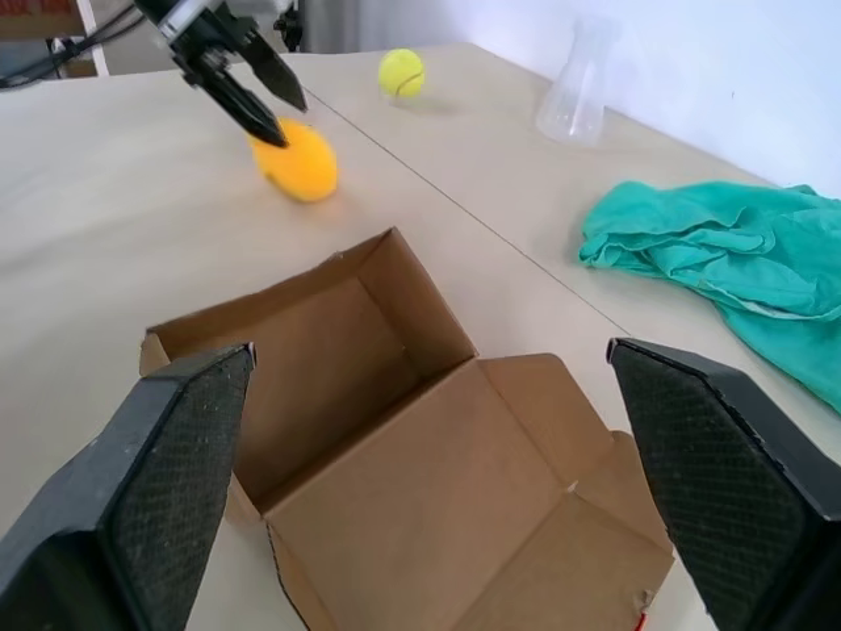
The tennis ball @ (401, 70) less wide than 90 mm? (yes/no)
yes
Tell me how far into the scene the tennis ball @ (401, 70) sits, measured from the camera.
It's about 24.4 in away.
